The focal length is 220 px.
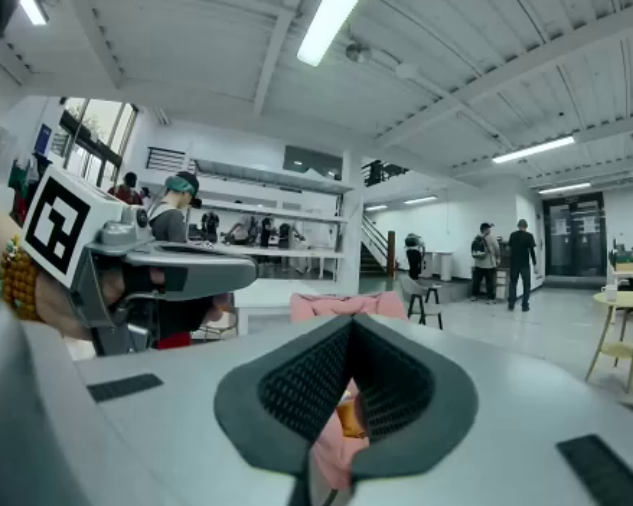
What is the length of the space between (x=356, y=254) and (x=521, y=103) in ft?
9.784

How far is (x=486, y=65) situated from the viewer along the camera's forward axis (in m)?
1.188

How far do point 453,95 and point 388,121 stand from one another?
1.154 m

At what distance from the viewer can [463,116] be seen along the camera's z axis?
208.8 centimetres

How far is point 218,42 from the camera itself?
1514 millimetres

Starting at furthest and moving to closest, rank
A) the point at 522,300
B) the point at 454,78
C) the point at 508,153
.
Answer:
the point at 522,300 → the point at 508,153 → the point at 454,78

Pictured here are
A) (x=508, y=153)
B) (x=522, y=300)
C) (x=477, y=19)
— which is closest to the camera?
(x=477, y=19)

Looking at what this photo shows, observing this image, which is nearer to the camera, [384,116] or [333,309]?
[333,309]

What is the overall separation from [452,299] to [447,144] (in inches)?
128.38

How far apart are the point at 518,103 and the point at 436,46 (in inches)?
54.96

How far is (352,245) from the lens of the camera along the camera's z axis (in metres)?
3.039

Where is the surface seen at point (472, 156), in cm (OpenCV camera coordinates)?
(292.1, -175.0, 316.7)

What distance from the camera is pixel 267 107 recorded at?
8.745 feet

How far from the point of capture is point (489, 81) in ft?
4.189

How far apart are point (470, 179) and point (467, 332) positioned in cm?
345.7

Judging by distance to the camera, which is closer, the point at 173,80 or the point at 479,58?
the point at 479,58

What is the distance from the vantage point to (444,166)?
3781 mm

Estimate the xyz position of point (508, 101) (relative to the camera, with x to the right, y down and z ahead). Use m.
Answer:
(2.232, -1.718, 1.539)

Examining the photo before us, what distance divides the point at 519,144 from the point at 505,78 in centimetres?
204.2

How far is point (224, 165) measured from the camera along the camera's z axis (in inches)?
85.70

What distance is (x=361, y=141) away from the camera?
123.41 inches

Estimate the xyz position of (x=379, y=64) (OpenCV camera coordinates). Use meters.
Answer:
(0.569, -1.862, 1.590)

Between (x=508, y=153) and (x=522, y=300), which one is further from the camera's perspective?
(x=522, y=300)
